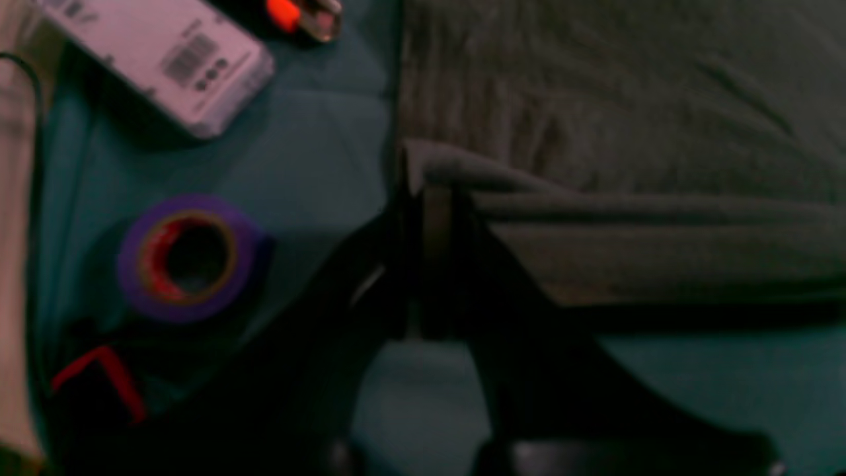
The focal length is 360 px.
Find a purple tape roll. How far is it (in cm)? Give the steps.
Position in the image: (160, 299)
Opposite edges: (138, 311), (235, 209)
Apparent size = sqrt((235 - 138)^2 + (311 - 209)^2) = 141 px
True size ≈ 5.3 cm
Depth = focal length * true size / apparent size = 360 * 5.3 / 141 = 13.5 cm
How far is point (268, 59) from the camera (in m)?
0.158
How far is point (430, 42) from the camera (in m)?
0.169
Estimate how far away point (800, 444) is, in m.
0.158
